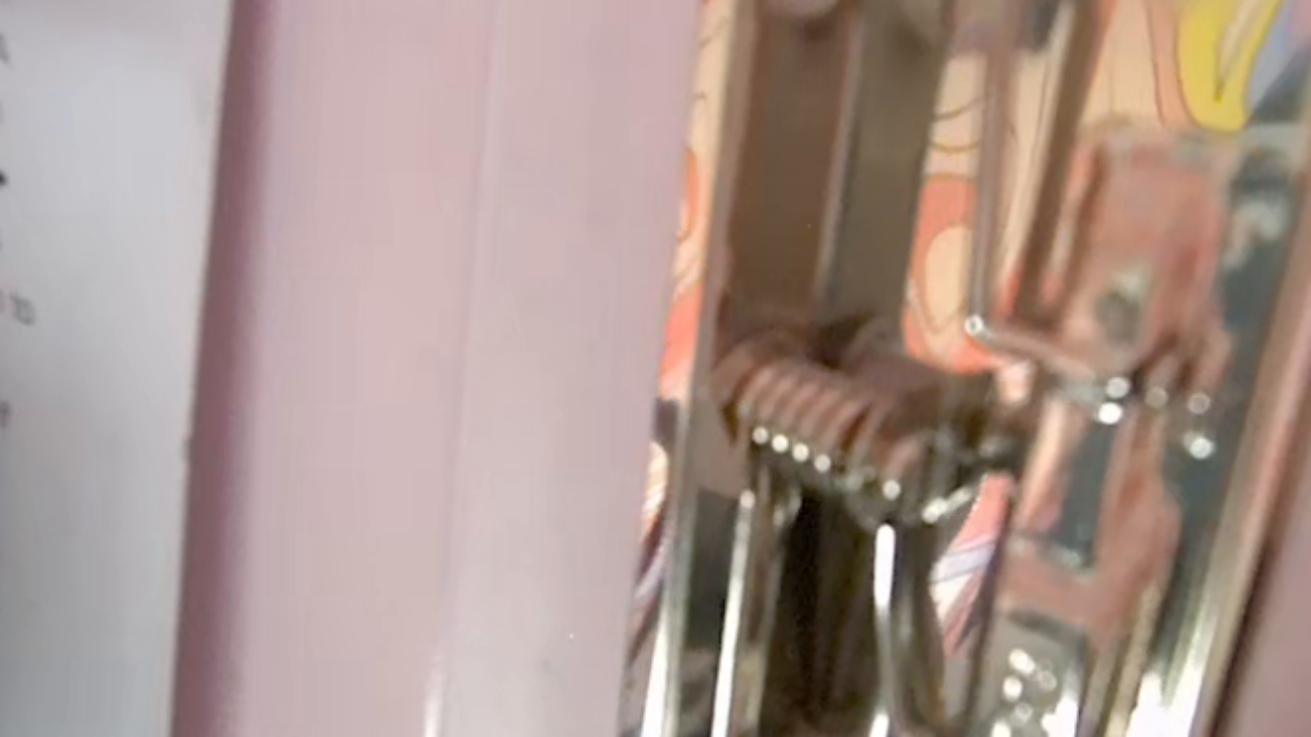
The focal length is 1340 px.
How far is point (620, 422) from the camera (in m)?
0.09
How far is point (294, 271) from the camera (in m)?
0.10
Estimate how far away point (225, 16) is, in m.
0.10
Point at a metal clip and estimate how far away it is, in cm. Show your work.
Position in the image: (998, 563)
Endpoints: (648, 469), (1244, 641)
Span in the image = √((1244 - 648)² + (641 - 469)²) = 620 px
Actual span ≈ 3.4 cm
Distance from the camera = focal length · actual span / span in the image = 1340 · 3.4 / 620 = 7.3 cm
